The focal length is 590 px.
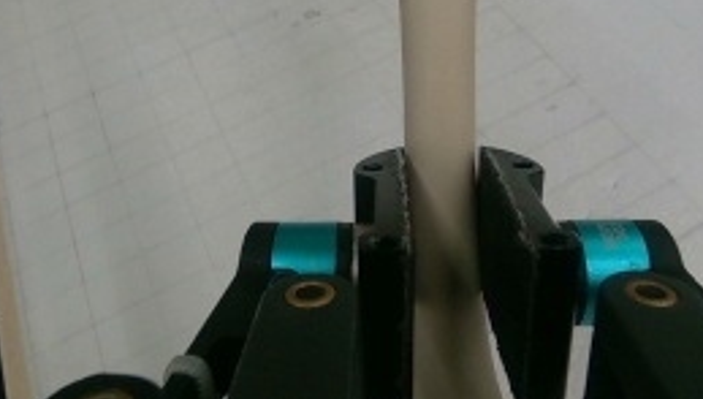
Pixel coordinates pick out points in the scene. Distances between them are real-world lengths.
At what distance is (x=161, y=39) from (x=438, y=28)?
24.3cm

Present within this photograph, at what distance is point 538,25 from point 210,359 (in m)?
0.24

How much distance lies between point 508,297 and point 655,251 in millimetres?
20

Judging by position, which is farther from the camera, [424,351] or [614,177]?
[614,177]

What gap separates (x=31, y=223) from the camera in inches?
9.97

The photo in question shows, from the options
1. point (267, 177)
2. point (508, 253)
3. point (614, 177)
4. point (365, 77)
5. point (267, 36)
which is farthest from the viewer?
point (267, 36)

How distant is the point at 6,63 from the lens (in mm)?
313

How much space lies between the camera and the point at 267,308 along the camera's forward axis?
6.6 cm

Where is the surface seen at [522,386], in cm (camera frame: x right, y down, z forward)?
(2.3, 2.5, 7.9)

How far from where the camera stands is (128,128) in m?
0.27

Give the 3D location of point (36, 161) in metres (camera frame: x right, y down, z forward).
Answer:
(-0.141, -0.017, 0.271)

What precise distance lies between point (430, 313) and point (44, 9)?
32.2cm

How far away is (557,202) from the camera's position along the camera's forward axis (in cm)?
21.6

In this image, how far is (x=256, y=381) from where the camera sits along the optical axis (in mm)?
56

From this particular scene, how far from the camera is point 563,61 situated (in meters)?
0.25

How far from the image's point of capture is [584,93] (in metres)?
0.24

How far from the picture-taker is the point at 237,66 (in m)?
0.28

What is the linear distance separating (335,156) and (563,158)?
91 millimetres

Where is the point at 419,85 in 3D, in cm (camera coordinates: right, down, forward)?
(1.1, -1.8, 9.4)

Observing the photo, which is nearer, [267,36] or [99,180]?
[99,180]

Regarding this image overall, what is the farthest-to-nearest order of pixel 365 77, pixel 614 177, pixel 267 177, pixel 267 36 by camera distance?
1. pixel 267 36
2. pixel 365 77
3. pixel 267 177
4. pixel 614 177

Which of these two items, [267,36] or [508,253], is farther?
[267,36]
